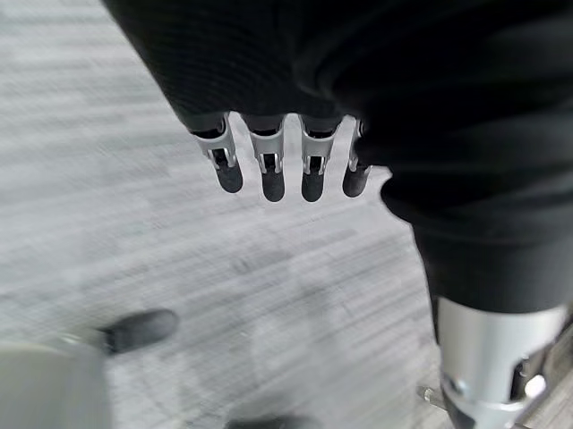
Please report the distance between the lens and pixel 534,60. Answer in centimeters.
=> 4.5
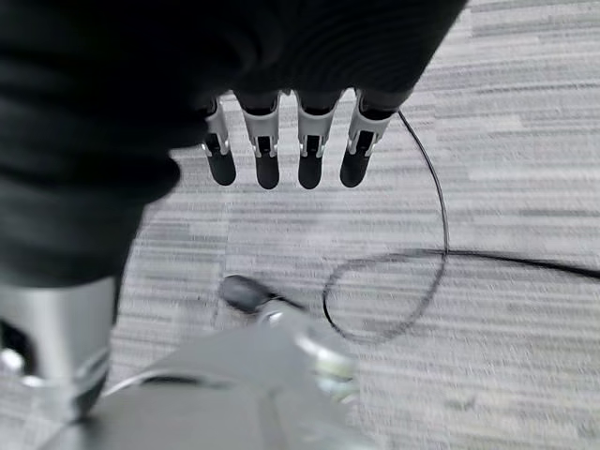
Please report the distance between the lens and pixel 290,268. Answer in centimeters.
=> 61.5
